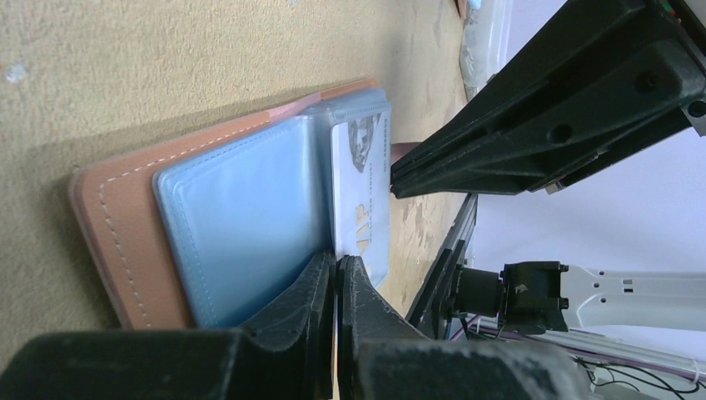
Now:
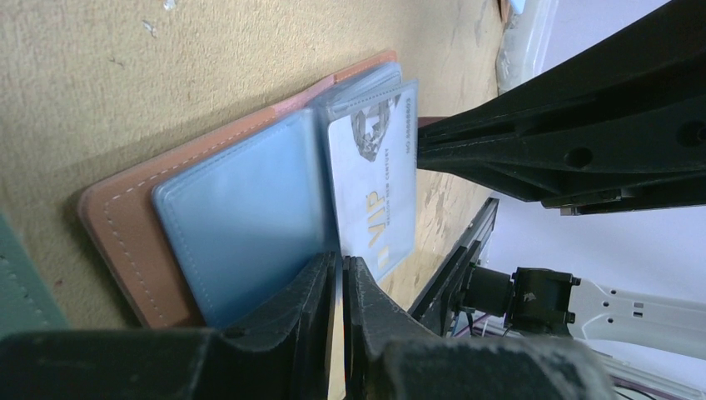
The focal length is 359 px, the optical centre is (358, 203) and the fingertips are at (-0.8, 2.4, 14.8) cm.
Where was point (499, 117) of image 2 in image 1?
[474, 122]
